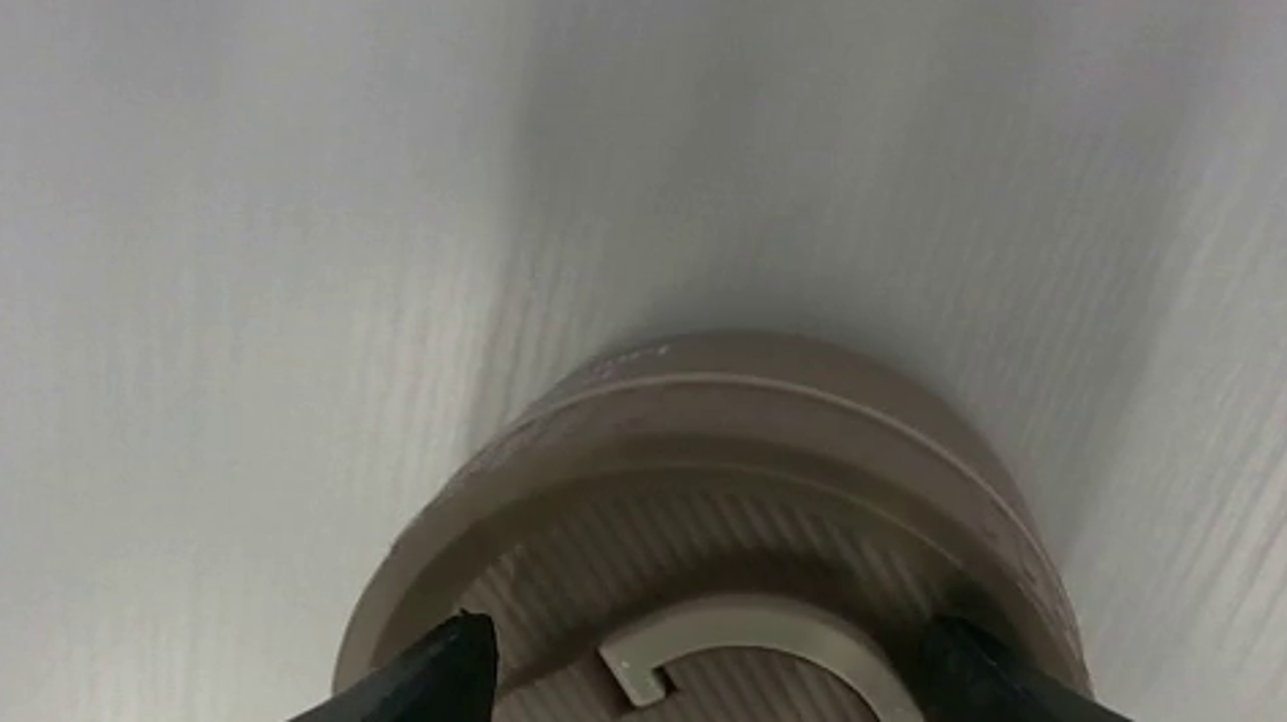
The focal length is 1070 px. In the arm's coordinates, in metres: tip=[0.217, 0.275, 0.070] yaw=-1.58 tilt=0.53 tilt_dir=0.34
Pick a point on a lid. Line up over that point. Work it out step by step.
Lid: at (712, 541)
Going straight down, the gripper lands at: (707, 643)
Error right in the image ≈ 0.000 m
Error up in the image ≈ 0.014 m
Image right, in the arm's axes = (cos(yaw), sin(yaw)) = (cos(-1.58), sin(-1.58)) = (-0.009, -1.000)
Image up, in the arm's axes = (-sin(yaw), cos(yaw)) = (1.000, -0.009)
Move = error right * image right + error up * image up = 0.000 * (-0.009, -1.000) + 0.014 * (1.000, -0.009) = (0.014, 0.000) m
New position = tip + move = (0.217, 0.275) + (0.014, 0.000) = (0.231, 0.275) m
Distance to move = sqrt(0.014^2 + 0.000^2) = 0.014 m
Lined up to begin with (within 0.02 m)? 0.014 < 0.02, so yes
